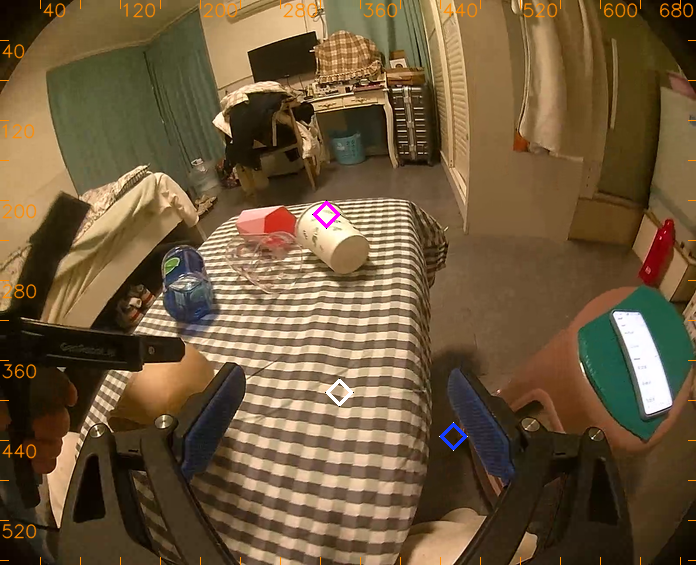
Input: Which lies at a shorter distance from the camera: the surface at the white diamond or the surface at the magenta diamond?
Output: The surface at the white diamond
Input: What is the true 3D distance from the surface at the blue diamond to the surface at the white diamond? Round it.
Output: 0.58 m
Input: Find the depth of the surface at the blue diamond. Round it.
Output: 0.61 m
